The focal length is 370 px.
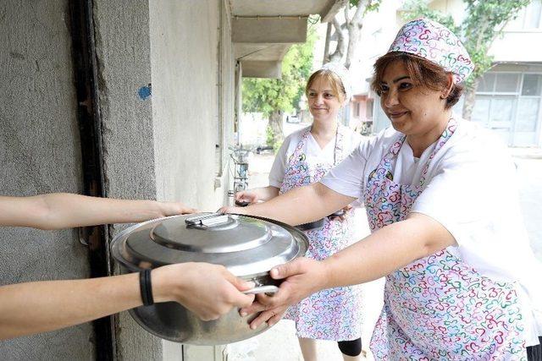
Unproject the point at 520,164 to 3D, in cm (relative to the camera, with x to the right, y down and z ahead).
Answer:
(1022, -66, 1532)

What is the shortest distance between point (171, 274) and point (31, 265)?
103cm

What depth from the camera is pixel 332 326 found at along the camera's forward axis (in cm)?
291

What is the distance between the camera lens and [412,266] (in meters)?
1.62

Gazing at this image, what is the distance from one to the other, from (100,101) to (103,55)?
6.6 inches

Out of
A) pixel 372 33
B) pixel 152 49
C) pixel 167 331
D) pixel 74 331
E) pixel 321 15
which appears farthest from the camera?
pixel 372 33

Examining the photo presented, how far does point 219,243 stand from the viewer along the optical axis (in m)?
1.05

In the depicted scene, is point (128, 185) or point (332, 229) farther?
point (332, 229)

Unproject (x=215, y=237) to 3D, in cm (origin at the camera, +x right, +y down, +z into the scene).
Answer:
(-16, 16, 108)

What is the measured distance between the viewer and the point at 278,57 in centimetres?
1086

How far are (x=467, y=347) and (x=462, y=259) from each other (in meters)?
0.44

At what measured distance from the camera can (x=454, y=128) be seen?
1.56 metres

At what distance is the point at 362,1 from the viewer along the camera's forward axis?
22.9ft

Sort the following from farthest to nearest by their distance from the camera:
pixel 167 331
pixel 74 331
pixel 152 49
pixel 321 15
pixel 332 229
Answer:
pixel 321 15 > pixel 332 229 > pixel 74 331 > pixel 152 49 > pixel 167 331

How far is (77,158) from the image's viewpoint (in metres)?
1.52

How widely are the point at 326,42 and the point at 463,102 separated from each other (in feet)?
41.8

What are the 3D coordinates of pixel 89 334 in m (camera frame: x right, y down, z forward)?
(-0.81, 0.69, 1.67)

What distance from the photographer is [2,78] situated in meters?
1.44

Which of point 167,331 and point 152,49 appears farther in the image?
point 152,49

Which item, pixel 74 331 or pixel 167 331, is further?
pixel 74 331

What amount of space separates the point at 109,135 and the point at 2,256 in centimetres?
70

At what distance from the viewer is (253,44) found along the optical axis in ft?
24.0

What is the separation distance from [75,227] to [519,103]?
74.6ft
